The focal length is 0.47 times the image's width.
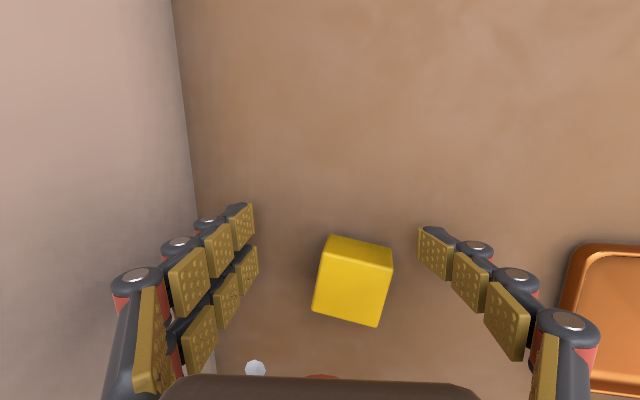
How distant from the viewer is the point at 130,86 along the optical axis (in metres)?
0.148

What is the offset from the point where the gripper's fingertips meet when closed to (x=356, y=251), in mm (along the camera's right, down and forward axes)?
(9, 4, 11)

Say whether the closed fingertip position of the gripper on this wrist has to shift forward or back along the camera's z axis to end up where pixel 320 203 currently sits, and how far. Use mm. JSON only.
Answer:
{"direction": "forward", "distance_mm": 25}

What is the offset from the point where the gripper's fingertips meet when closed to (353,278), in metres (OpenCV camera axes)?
(0.006, 0.018, 0.005)

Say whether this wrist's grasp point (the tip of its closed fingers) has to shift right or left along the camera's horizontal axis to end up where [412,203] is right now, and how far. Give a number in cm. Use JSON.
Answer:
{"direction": "right", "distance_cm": 4.2}

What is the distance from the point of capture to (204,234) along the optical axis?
0.132 meters

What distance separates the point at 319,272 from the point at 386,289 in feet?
0.124

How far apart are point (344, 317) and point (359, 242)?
0.044 m

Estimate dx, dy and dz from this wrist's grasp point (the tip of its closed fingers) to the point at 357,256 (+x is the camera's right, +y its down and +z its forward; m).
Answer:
(0.008, 0.006, 0.006)

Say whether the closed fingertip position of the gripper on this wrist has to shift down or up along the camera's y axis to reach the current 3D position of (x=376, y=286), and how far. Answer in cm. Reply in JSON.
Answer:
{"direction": "down", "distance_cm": 2.2}

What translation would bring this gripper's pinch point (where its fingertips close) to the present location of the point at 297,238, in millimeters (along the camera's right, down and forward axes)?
(-27, -1, 35)

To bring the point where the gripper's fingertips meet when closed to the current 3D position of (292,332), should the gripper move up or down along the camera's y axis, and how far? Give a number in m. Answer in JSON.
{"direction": "down", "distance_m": 0.070}

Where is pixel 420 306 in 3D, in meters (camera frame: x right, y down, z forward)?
(0.065, 0.069, 0.200)

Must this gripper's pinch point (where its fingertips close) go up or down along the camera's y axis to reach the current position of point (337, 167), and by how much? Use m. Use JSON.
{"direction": "up", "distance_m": 0.045}

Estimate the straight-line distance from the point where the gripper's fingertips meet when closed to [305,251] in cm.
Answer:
4.3

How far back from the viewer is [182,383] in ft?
0.100

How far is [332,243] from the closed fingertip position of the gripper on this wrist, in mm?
16

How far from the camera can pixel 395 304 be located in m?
0.203

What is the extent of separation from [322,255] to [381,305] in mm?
43

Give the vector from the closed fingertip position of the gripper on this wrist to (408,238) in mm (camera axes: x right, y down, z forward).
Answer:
(41, -2, 22)
